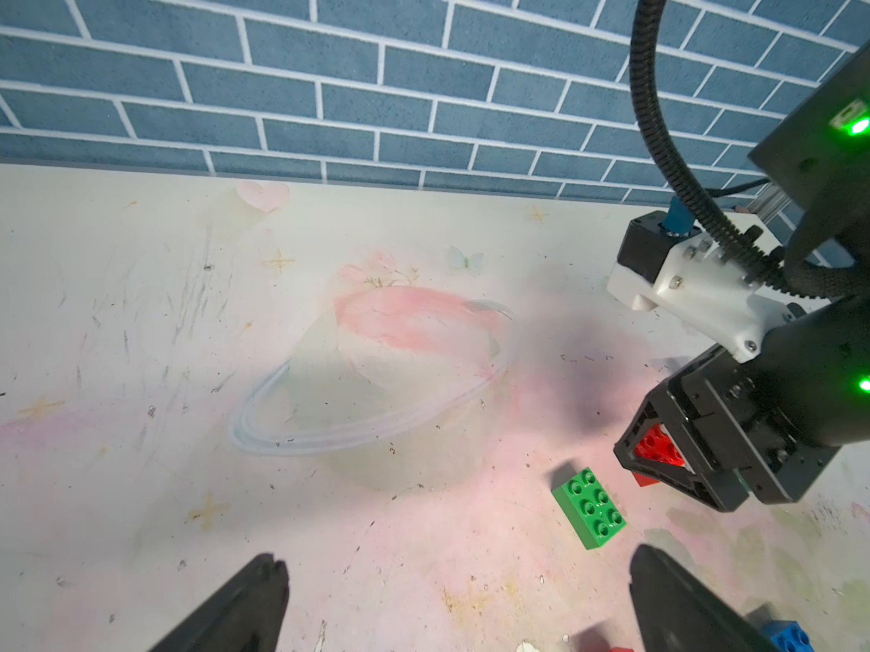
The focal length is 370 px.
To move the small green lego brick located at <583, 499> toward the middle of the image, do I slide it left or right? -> Left.
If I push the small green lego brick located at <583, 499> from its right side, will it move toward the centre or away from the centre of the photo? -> Toward the centre.
